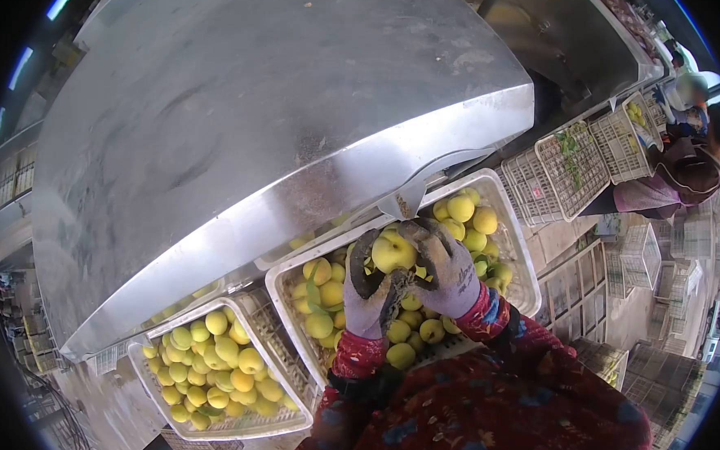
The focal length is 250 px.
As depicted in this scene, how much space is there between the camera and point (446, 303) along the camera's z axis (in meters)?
0.279

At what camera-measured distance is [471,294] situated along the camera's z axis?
0.277 m

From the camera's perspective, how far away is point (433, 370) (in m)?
0.401

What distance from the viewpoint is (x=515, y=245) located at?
491 millimetres

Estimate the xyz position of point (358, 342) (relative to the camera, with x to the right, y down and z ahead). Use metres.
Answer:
(-0.002, 0.145, 0.289)

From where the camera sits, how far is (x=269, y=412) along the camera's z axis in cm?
50.0

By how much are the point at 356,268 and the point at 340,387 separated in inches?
6.68

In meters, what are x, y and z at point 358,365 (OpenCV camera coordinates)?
(-0.004, 0.182, 0.290)

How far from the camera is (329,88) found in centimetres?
16.3

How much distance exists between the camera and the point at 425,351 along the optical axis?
1.758ft

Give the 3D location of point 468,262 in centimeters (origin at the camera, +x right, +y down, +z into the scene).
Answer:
(12.8, 4.4, 27.5)

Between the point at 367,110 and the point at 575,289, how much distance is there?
2224mm

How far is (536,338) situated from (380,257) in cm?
26.2

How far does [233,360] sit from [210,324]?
0.357 feet

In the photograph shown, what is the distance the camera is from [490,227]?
1.688 feet

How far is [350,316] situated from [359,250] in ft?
0.281

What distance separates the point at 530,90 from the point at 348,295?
12.36 inches

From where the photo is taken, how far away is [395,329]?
53.4cm
